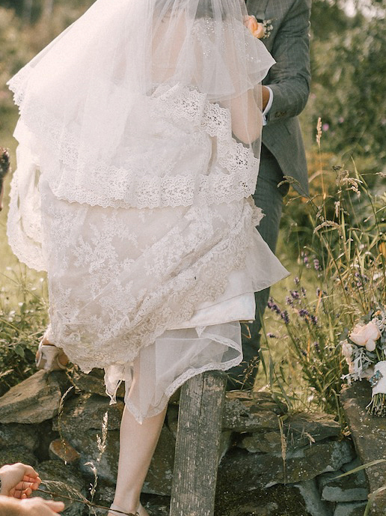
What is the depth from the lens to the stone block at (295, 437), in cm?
299.4
